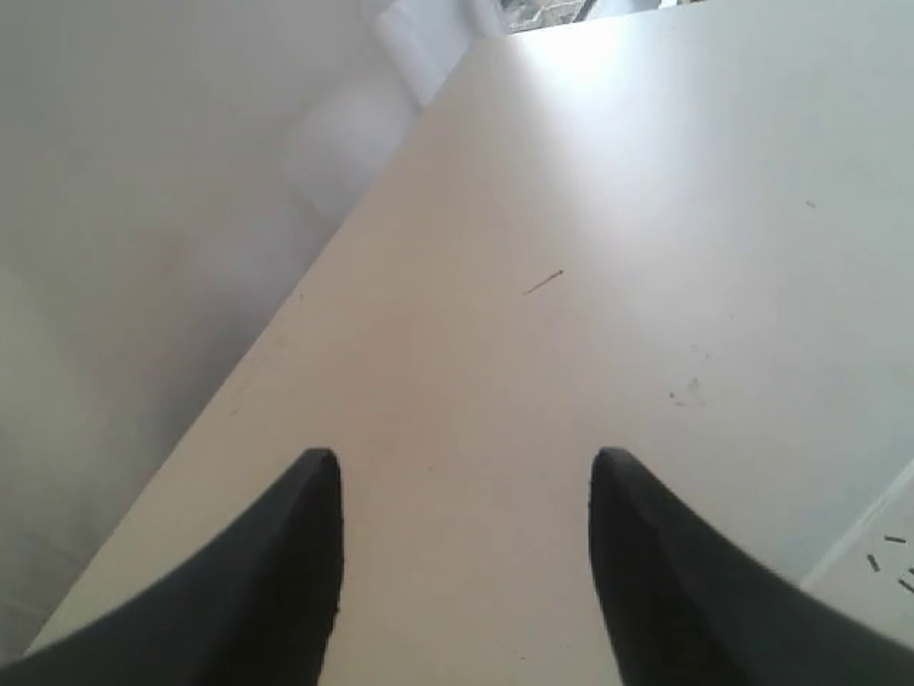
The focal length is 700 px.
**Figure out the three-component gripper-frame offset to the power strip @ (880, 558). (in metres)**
right by 0.170 m, then down by 0.122 m, then forward by 0.133 m

